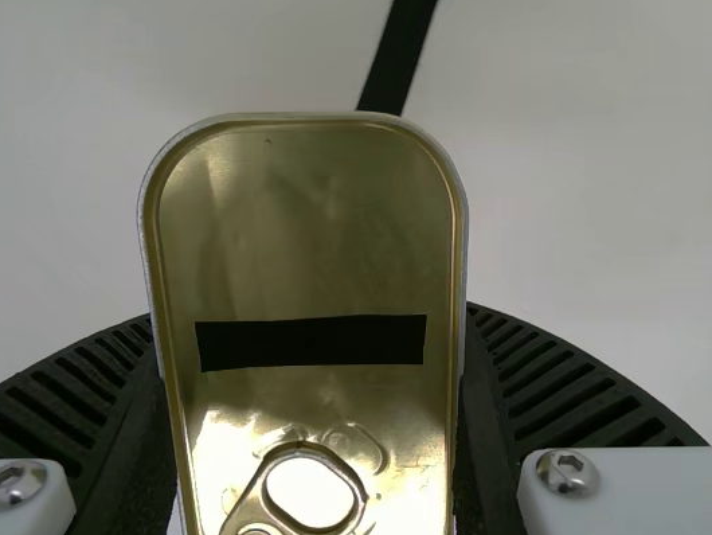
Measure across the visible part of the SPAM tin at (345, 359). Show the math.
Real size ≈ 5.4 cm
Edges: (157, 359), (462, 359)
Apparent size = 462 - 157 = 305 px
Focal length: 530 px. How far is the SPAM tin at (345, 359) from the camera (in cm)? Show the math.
Distance from the camera = focal length × real size / apparent size = 530 × 5.4 / 305 = 9.4 cm
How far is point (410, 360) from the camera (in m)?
0.093
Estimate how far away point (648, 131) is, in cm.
23.4
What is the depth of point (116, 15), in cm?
22.1
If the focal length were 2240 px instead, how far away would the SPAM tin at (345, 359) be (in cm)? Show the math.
Distance from the camera = focal length × real size / apparent size = 2240 × 5.4 / 305 = 39.7 cm
